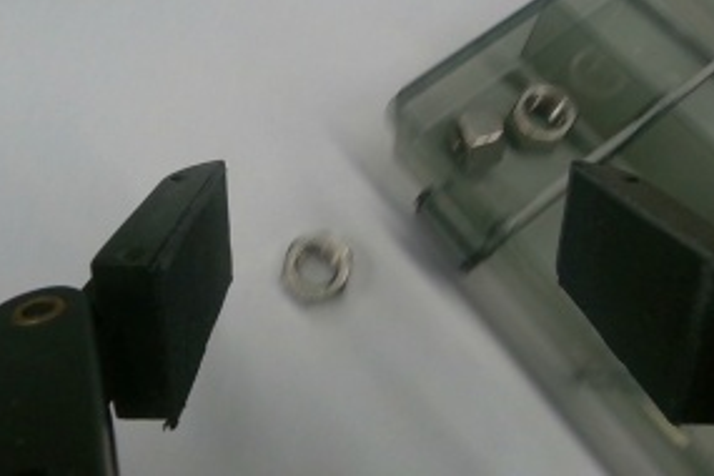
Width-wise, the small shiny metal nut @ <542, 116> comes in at 2.4 cm.
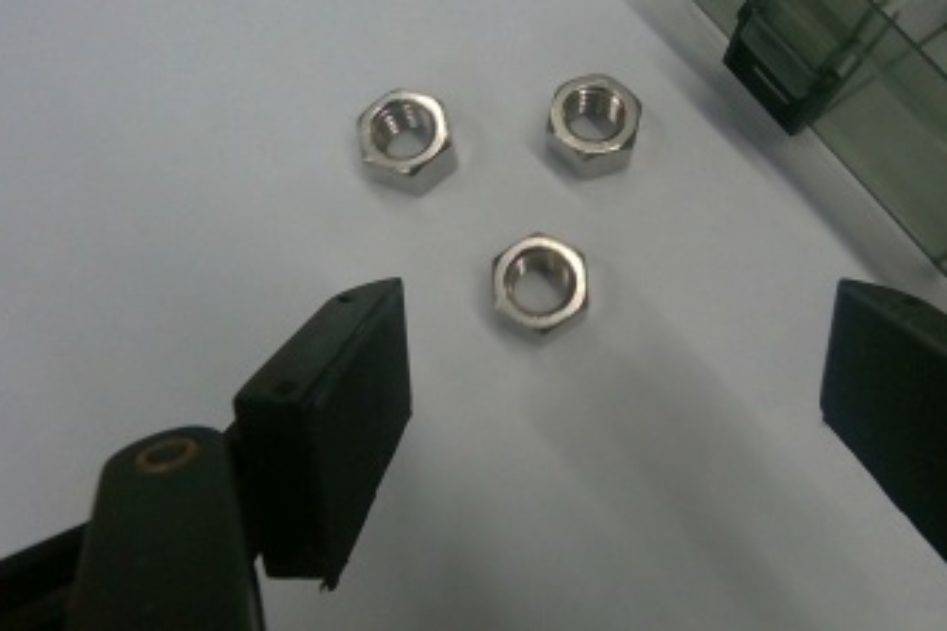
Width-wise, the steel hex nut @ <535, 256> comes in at 2.0 cm.
